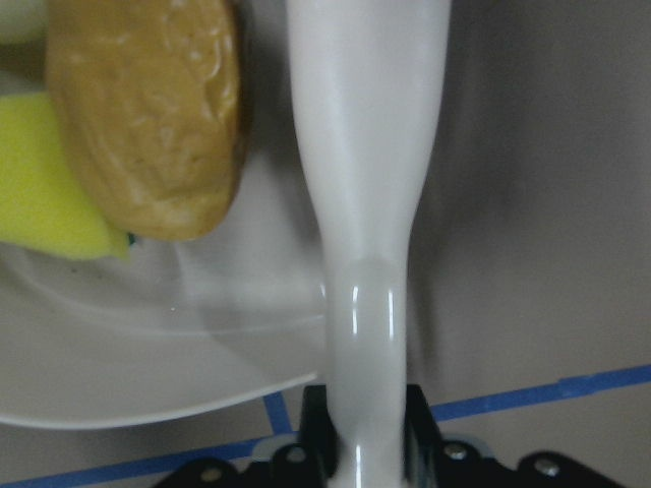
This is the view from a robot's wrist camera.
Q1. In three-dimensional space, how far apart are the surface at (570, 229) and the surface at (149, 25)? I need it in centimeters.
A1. 18.2 centimeters

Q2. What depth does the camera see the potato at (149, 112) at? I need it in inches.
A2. 5.3 inches

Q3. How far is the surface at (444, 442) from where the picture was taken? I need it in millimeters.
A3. 117 millimeters

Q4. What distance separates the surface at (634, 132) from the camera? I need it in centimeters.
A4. 19.5 centimeters

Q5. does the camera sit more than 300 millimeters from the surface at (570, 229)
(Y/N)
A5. N

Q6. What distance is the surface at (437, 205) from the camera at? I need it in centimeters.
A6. 20.6 centimeters

